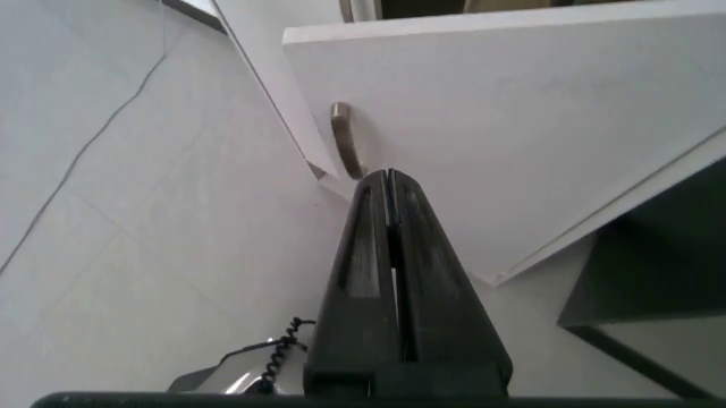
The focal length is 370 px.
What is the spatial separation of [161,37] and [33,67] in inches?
20.91

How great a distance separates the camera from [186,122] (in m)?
1.256

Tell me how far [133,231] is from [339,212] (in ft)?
2.164

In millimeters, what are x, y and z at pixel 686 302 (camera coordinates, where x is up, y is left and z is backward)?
(-130, -427, -484)

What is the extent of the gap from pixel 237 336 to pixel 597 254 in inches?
37.20

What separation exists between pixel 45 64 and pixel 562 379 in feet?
6.642

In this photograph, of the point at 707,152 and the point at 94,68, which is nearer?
the point at 707,152

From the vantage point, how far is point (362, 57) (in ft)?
0.664

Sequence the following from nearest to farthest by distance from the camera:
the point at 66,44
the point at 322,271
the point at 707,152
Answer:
1. the point at 707,152
2. the point at 322,271
3. the point at 66,44

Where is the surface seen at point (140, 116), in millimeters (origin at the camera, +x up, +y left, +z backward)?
(302, 770, -1295)

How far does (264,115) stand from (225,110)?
0.146m

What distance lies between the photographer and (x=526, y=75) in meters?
0.213

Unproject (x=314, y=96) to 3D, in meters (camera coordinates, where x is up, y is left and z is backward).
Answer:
(0.070, 0.030, -0.246)

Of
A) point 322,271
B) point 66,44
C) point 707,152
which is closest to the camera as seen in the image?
point 707,152

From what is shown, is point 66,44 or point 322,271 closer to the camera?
point 322,271

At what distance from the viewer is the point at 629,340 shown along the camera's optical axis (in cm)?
73.3

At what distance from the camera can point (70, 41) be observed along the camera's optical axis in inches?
57.13

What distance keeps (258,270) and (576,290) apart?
2.737 ft

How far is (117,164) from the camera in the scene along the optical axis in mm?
1247

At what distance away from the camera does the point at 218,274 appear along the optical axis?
1083 mm

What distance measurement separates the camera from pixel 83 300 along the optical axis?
111.5cm

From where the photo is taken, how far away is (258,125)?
1.211 m
